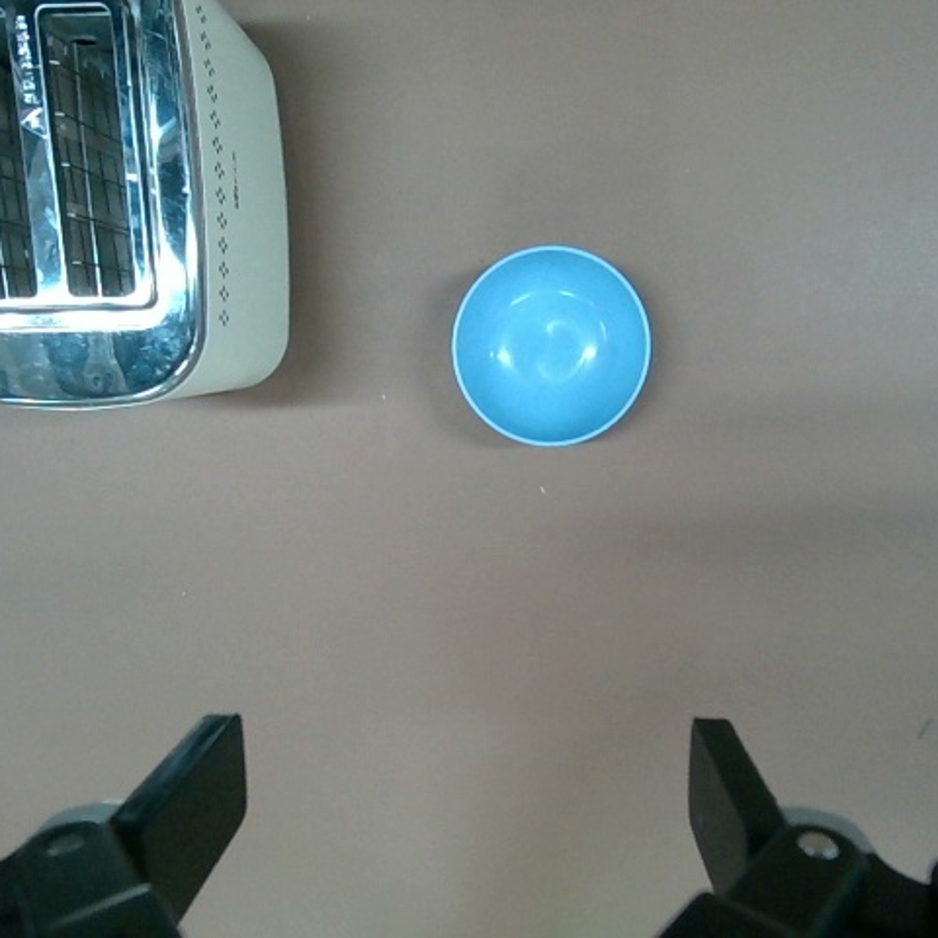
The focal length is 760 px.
wrist view, how much up or down to line the jaws with the toaster (mm)? Leave out the unit. Positive means down.
-223
Am I, at my fingertips, closer than 180 millimeters to the blue bowl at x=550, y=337?
no
The toaster sideways from the fingers: how far (mm)? Leave out the unit. Use signs: + is right.
-227
how far ahead along the gripper direction is the toaster
Report lengths in mm. Leave out the unit.
274
